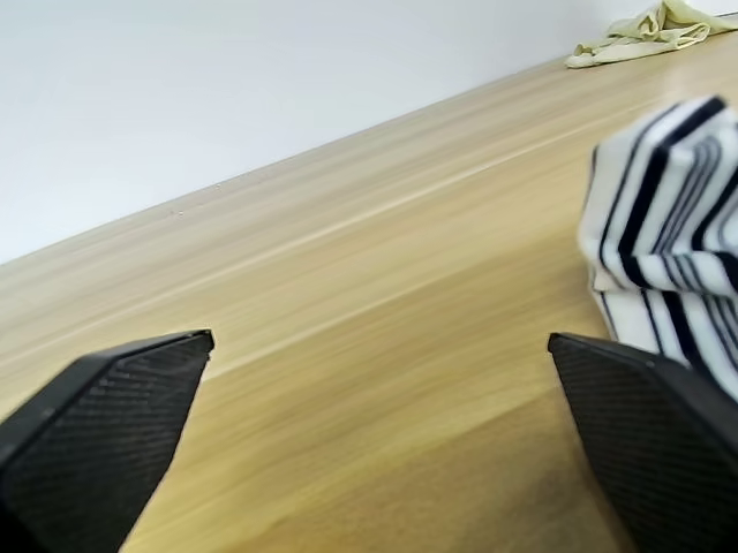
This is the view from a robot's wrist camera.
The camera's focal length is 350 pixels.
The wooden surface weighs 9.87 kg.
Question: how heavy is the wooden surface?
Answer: The wooden surface weighs 9.87 kg.

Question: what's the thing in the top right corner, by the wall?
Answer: It's a crumpled pale yellow-beige cloth.

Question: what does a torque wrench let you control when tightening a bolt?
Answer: How much torque is applied

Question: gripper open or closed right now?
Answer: Open

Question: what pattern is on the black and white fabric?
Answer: Striped

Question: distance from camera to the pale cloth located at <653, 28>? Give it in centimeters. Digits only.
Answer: 47.2

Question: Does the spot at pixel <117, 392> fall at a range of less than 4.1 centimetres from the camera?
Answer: no

